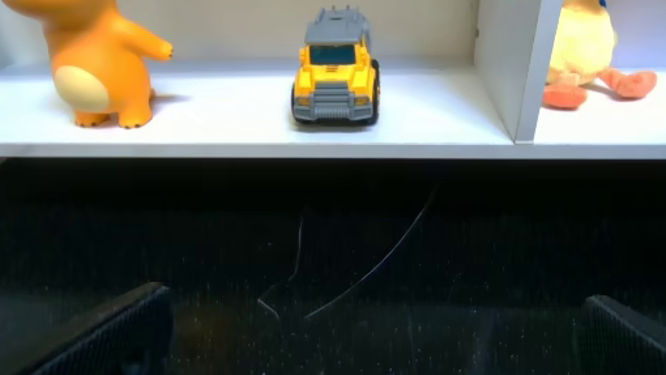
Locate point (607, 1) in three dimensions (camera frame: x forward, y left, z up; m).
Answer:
(0.372, -0.252, 0.170)

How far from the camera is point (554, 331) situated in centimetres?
26.5

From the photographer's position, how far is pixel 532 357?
0.823 feet

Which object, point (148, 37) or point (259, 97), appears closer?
point (148, 37)

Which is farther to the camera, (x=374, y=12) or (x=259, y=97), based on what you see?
(x=374, y=12)

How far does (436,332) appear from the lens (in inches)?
10.67

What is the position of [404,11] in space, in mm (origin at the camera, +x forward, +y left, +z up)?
(417, -72, 176)

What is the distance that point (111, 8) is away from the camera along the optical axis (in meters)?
0.30

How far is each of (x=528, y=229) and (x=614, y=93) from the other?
132 mm

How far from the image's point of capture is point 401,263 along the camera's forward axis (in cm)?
32.8

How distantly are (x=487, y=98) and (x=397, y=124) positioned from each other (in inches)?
3.53

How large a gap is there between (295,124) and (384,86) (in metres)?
0.10

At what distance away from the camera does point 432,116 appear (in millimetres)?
324

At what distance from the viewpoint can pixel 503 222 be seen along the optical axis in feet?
1.18

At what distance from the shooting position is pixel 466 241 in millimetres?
343

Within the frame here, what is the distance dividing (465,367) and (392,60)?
0.997 ft

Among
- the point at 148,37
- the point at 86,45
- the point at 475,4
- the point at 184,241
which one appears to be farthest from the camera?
the point at 475,4

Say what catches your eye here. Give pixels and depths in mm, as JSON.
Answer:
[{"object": "shelf", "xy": [205, 115], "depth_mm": 352}, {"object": "orange dinosaur", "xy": [81, 35], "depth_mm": 297}, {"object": "yellow duck", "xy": [592, 29], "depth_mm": 319}, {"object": "yellow truck", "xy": [334, 68], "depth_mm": 294}]
